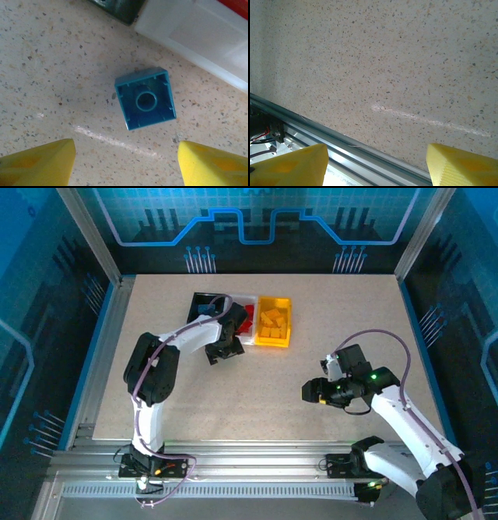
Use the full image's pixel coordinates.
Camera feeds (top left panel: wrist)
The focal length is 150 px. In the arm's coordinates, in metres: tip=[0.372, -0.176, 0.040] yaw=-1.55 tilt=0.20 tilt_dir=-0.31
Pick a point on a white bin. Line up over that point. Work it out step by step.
White bin: pixel (201, 35)
Going straight down, the gripper lands at: (124, 125)
Offset right in the picture ≈ 0.032 m
Offset up in the picture ≈ 0.064 m
Picture right, in the arm's axes = (cos(yaw), sin(yaw)) = (cos(-1.55), sin(-1.55)) = (0.021, -1.000)
Picture up, in the arm's axes = (-sin(yaw), cos(yaw)) = (1.000, 0.021)
Move = offset right · picture right + offset up · picture up = 0.032 · (0.021, -1.000) + 0.064 · (1.000, 0.021) = (0.065, -0.031) m
Target = tip + move = (0.372, -0.176) + (0.065, -0.031) = (0.437, -0.207) m
Length of the move = √(0.065² + (-0.031)²) = 0.072 m
Lined up already (within 0.02 m)? 0.072 ≥ 0.02, so no
